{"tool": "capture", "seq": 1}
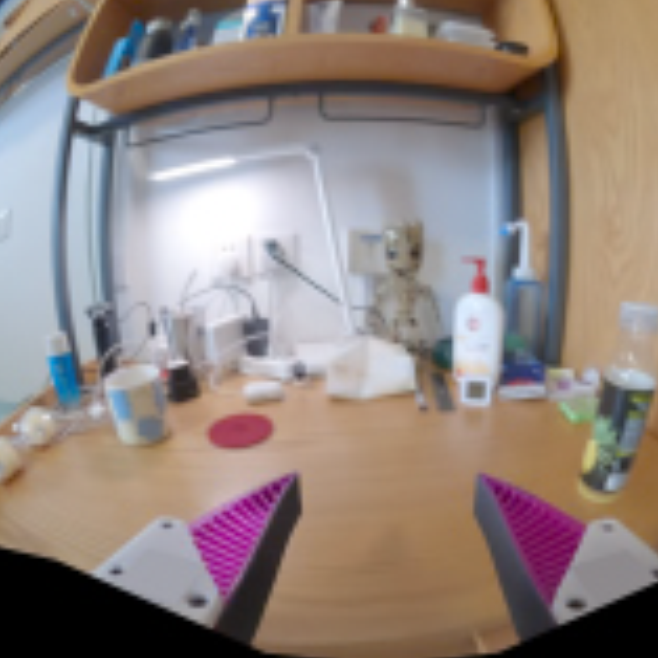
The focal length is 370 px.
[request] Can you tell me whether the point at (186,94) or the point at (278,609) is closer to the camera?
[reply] the point at (278,609)
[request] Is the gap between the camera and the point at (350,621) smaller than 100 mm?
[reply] no
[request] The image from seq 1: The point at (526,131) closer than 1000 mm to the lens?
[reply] yes
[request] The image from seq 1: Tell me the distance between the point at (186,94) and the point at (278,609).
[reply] 723 mm
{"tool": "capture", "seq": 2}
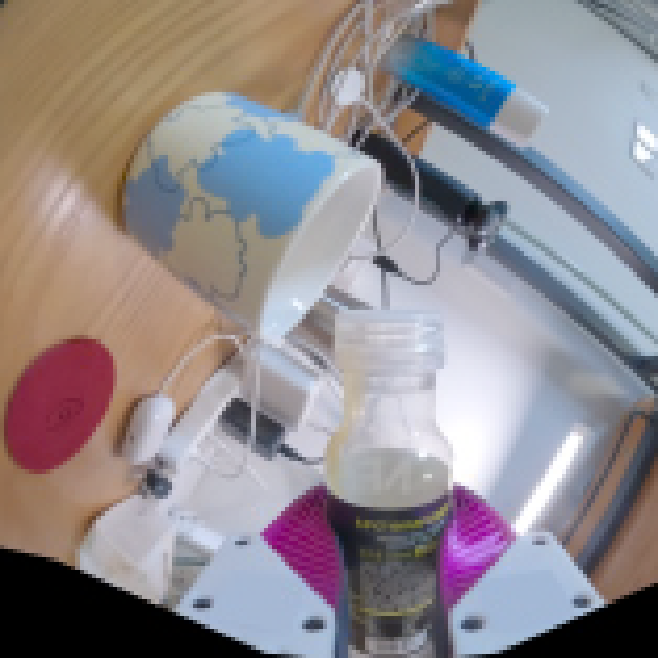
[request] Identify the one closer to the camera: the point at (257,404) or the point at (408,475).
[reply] the point at (408,475)
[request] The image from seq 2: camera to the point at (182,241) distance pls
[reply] 113 mm
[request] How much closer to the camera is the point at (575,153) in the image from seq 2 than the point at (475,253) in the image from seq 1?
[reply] 204 mm
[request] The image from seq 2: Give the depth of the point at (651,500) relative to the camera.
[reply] 272 mm
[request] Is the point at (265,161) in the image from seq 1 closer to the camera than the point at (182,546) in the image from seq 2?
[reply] no
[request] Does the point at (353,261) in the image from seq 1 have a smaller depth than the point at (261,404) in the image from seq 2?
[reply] no
